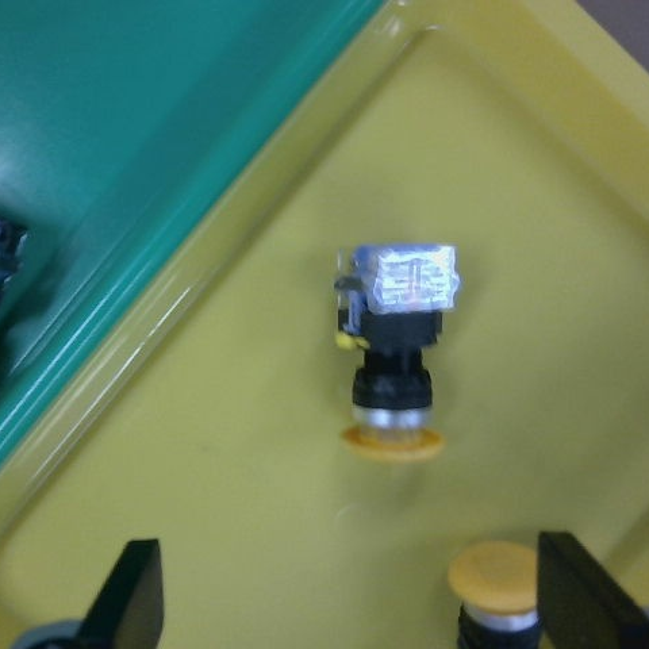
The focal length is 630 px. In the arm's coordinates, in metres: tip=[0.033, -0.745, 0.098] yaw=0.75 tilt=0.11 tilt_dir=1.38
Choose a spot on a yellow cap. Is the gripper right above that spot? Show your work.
Yellow cap: at (498, 576)
Spot straight below the gripper: (308, 460)
Gap right in the image ≈ 0.066 m
Gap up in the image ≈ -0.038 m
Image right, in the arm's axes = (cos(yaw), sin(yaw)) = (cos(0.75), sin(0.75)) = (0.732, 0.682)
Image up, in the arm's axes = (-sin(yaw), cos(yaw)) = (-0.682, 0.732)
Move = gap right * image right + gap up * image up = 0.066 * (0.732, 0.682) + (-0.038) * (-0.682, 0.732) = (0.074, 0.017) m
Goal = tip + move = (0.033, -0.745) + (0.074, 0.017) = (0.107, -0.728) m
Distance to move = sqrt(0.074^2 + 0.017^2) = 0.076 m
Lined up (within 0.02 m)? 0.076 >= 0.02, so no
